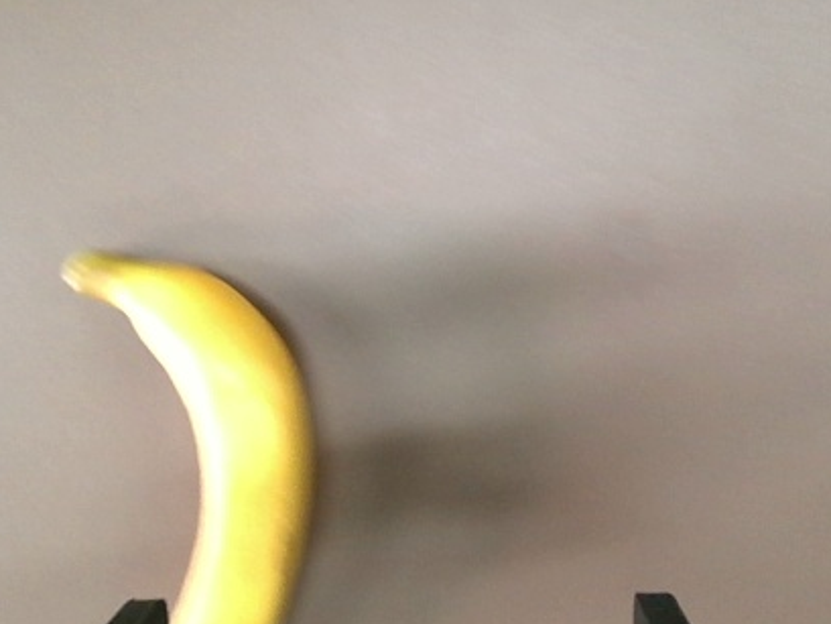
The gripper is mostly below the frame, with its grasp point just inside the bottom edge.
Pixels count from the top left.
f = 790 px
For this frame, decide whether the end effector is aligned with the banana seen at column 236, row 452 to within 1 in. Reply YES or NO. NO
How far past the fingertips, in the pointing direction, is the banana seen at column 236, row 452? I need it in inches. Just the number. 4
